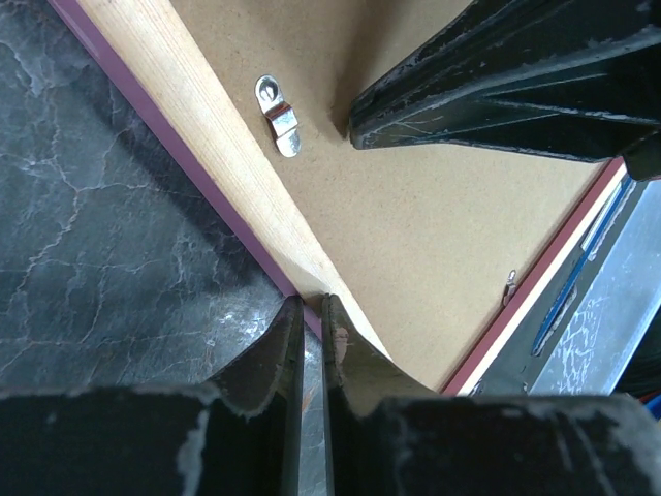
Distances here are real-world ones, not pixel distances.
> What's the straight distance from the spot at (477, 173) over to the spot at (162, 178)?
The direct distance between the spot at (477, 173) and the spot at (162, 178) works out to 140 millimetres.
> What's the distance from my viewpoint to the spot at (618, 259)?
The distance between the camera and the spot at (618, 259) comes out to 462 millimetres.
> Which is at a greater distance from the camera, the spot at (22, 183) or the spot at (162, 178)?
Comparing the spot at (22, 183) with the spot at (162, 178), the object at greater depth is the spot at (162, 178).
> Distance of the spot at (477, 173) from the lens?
The z-distance from the camera to the spot at (477, 173) is 202 millimetres.
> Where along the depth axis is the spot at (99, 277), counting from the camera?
Looking through the camera, the spot at (99, 277) is about 115 millimetres away.
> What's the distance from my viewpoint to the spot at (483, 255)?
The distance from the camera to the spot at (483, 255) is 233 millimetres.
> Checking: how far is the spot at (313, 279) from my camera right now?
The spot at (313, 279) is at a depth of 141 millimetres.
